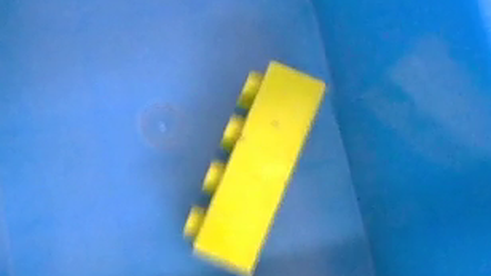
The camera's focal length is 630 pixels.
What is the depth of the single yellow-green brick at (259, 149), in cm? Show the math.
Physical size: about 6.4 cm
Endpoints: (214, 261), (292, 69)
Apparent size = sqrt((292 - 214)^2 + (261 - 69)^2) = 207 px
Depth = focal length * physical size / apparent size = 630 * 6.4 / 207 = 19.5 cm
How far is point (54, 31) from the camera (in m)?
0.230
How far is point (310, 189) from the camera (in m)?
0.221
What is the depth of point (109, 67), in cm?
22.8
